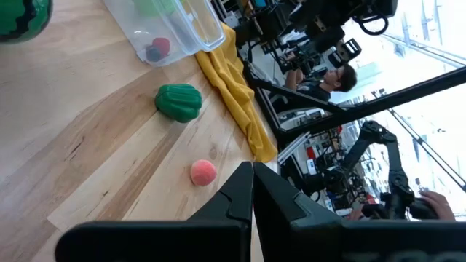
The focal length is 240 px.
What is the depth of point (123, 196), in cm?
20.6
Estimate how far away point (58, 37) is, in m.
0.198
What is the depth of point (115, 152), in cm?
21.4
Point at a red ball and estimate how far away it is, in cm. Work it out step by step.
Position in the image: (202, 170)
Opposite edges: (203, 159), (203, 185)
Apparent size = 185 − 159 = 26 px
Actual size ≈ 3.4 cm
Distance from the camera = focal length × actual size ÷ apparent size = 240 × 3.4 ÷ 26 = 31.4 cm
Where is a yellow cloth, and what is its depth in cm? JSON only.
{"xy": [220, 64], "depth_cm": 50.4}
